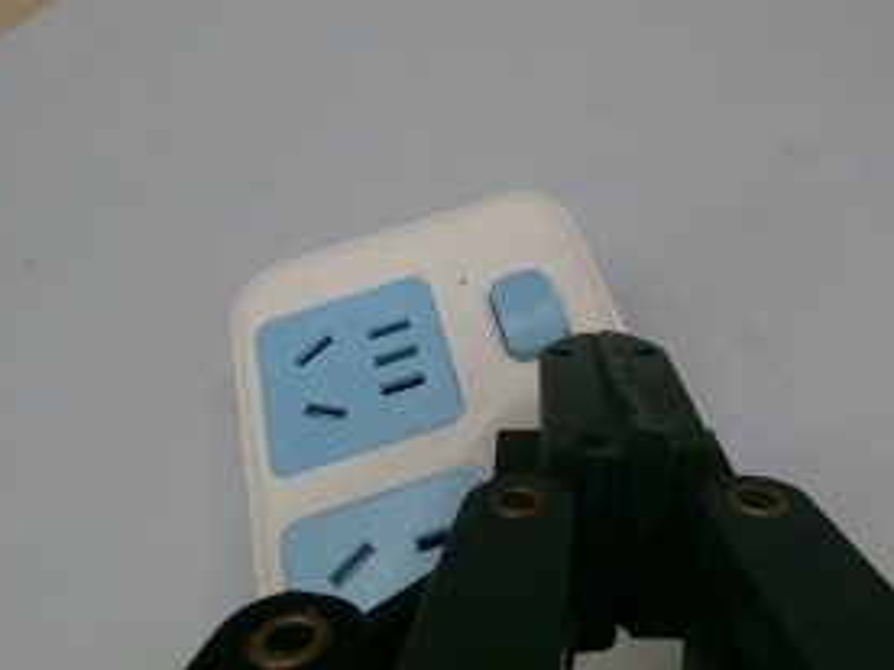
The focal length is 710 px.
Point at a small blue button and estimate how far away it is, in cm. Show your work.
Position in the image: (523, 315)
Edge pixels: (497, 326), (560, 301)
Apparent span = sqrt((560 - 497)^2 + (326 - 301)^2) = 68 px
Real span: about 1.3 cm
Distance from the camera = focal length * real span / apparent span = 710 * 1.3 / 68 = 13.6 cm
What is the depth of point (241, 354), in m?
0.132
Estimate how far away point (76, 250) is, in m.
0.190
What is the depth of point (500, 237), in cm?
14.0
